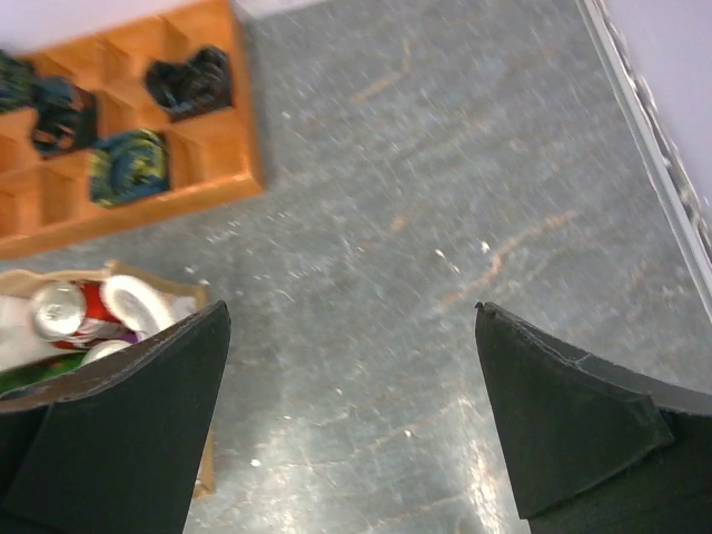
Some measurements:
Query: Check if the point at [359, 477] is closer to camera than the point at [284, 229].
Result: Yes
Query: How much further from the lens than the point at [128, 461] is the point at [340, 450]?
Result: The distance from the camera to the point at [340, 450] minus the distance to the point at [128, 461] comes out to 13.5 in.
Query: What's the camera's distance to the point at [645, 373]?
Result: The depth of the point at [645, 373] is 15.9 in.
